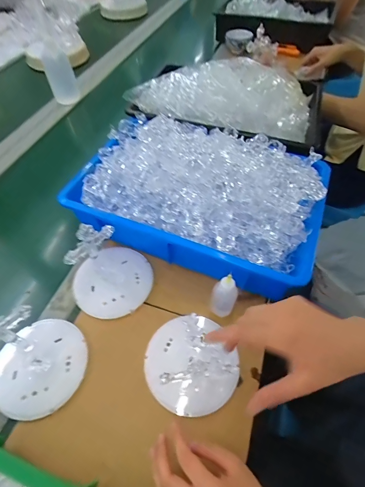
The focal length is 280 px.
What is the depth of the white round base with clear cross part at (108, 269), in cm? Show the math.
Opposite edges: (108, 225), (108, 319)
Actual size ≈ 14.5 cm
Apparent size = 319 - 225 = 94 px
Depth = focal length * actual size / apparent size = 280 * 14.5 / 94 = 43.2 cm
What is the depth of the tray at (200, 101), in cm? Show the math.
Opposite edges: (124, 92), (320, 138)
Actual size ≈ 42.7 cm
Apparent size = sqrt((320 - 124)^2 + (138 - 92)^2) = 201 px
Depth = focal length * actual size / apparent size = 280 * 42.7 / 201 = 59.5 cm
